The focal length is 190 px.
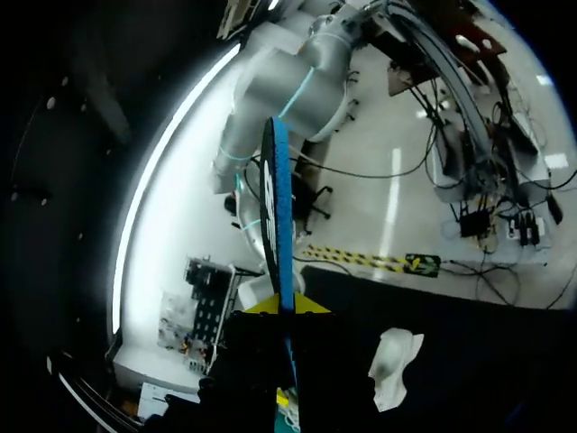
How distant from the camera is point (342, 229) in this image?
1980 mm

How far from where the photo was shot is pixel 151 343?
225.6 cm

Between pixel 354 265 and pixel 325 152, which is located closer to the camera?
pixel 354 265

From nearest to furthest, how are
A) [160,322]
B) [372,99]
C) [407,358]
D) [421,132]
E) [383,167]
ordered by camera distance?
1. [407,358]
2. [421,132]
3. [383,167]
4. [372,99]
5. [160,322]

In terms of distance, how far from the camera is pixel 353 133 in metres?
2.353

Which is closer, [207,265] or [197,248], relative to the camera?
[207,265]

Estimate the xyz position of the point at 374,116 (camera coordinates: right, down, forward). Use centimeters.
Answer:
(111.5, -136.2, 202.8)

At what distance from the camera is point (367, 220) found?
1.696 m

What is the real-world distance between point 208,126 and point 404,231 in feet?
10.858

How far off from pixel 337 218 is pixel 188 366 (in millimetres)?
3628

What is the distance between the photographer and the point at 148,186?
2.443m

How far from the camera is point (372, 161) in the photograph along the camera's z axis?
73.42 inches

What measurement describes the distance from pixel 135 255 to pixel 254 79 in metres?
3.307

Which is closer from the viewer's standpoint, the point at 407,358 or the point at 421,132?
the point at 407,358

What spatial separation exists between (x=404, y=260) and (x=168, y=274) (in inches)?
122.57

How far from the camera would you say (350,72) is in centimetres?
303.6

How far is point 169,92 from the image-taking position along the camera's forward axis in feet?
7.390

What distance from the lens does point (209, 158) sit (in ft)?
9.400

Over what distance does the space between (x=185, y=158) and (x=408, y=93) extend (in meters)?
3.379

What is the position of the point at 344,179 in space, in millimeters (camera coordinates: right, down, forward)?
(684, -507, 2223)

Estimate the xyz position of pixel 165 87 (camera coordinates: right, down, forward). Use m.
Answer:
(-2.171, -2.347, 2.188)

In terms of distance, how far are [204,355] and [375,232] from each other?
10.565 ft

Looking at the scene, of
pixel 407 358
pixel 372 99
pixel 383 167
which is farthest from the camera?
pixel 372 99
